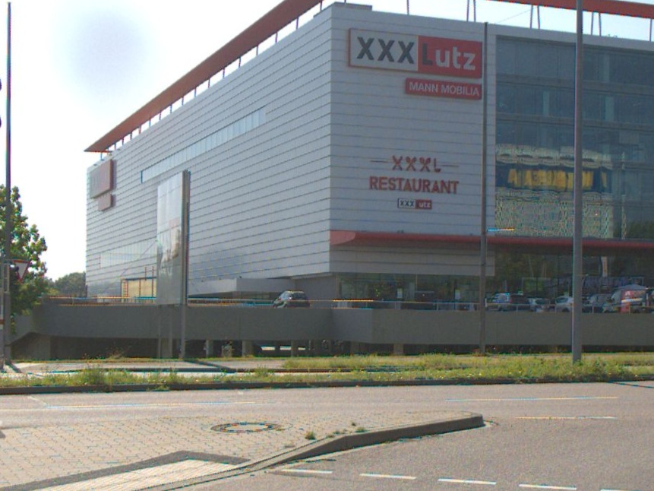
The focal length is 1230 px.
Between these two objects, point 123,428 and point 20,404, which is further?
point 20,404

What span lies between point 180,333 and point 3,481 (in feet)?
131

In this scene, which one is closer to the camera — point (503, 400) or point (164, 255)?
point (503, 400)

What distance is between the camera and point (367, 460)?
11.4m

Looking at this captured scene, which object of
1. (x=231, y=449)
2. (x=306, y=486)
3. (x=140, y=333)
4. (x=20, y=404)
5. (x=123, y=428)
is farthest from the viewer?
(x=140, y=333)

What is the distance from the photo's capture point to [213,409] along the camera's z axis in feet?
54.5

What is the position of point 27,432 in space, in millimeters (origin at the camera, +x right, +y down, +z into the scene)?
(-3164, 1888, 12899)

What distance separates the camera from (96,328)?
50.6 metres

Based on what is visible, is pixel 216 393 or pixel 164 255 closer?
pixel 216 393

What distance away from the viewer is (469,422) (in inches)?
562

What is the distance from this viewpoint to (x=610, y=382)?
2281 cm

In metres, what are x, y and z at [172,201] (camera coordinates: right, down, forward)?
(-5.40, -1.45, 42.97)

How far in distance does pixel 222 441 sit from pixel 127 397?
7.19 m

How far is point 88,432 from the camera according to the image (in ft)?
42.0

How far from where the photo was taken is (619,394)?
1987cm

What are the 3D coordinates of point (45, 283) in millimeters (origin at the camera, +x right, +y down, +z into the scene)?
(-12349, 1570, 53854)

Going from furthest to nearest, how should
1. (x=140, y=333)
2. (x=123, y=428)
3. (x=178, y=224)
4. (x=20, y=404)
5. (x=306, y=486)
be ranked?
(x=140, y=333) > (x=178, y=224) > (x=20, y=404) > (x=123, y=428) > (x=306, y=486)

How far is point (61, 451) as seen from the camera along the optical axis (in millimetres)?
11618

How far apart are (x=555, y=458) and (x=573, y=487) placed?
1.66 metres

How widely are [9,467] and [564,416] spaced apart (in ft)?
24.5

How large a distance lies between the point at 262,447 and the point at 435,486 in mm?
2302

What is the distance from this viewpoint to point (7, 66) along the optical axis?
135ft

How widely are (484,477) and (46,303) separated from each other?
44887 millimetres
